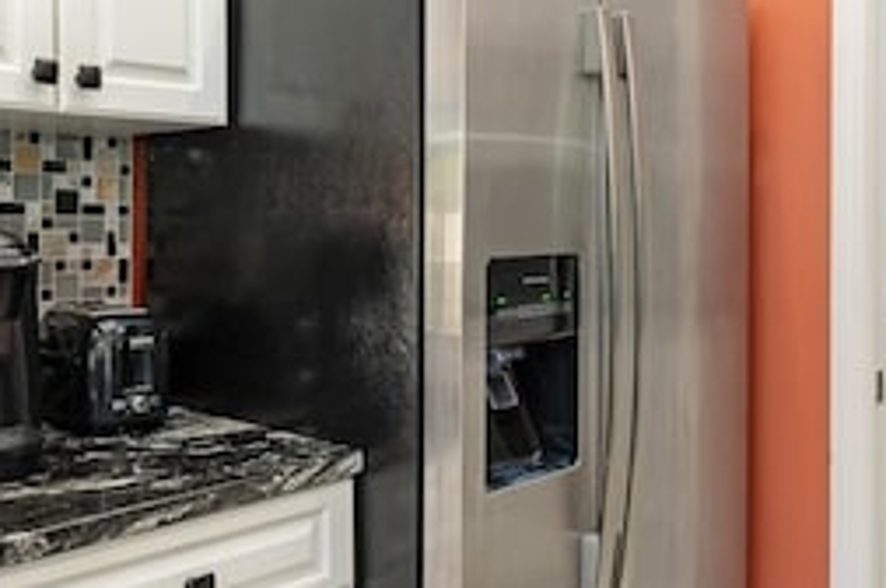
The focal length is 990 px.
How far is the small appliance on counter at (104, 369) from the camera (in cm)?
165.4
